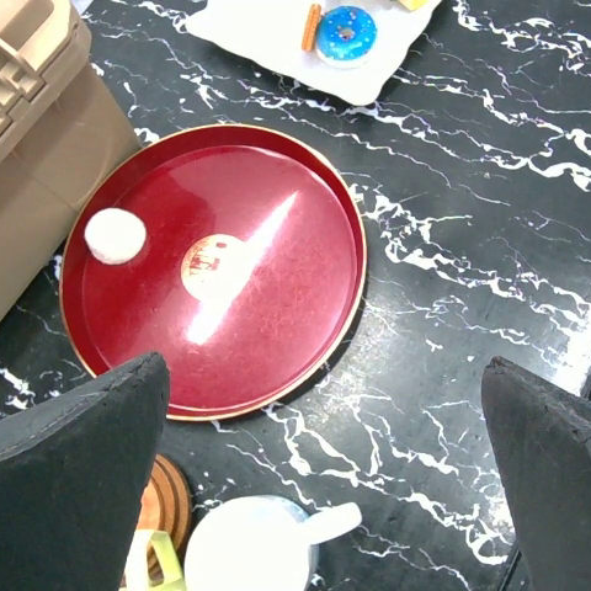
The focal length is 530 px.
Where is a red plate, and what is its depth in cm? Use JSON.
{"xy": [234, 294], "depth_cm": 52.0}
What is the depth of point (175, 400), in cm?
49.4
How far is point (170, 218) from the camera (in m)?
0.553
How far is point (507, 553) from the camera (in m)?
0.430
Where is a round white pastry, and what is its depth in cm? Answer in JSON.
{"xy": [113, 233], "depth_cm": 52.8}
